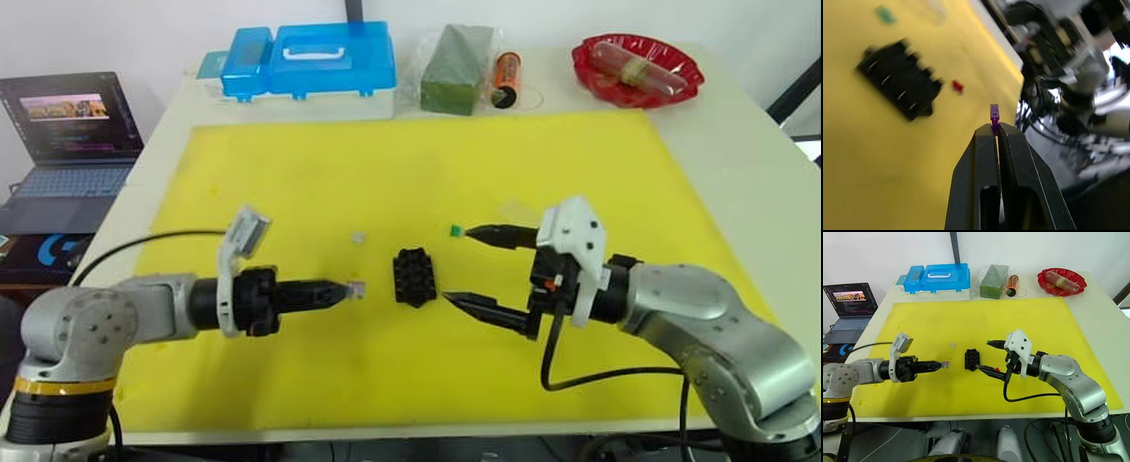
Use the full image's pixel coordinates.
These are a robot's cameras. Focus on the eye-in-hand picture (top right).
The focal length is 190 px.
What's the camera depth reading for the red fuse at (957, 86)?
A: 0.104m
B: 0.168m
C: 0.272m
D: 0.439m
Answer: C
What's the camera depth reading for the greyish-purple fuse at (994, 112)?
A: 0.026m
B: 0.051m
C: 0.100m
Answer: C
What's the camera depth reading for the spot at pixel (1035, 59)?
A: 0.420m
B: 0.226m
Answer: B
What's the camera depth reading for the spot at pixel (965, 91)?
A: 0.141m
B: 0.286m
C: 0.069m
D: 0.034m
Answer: B
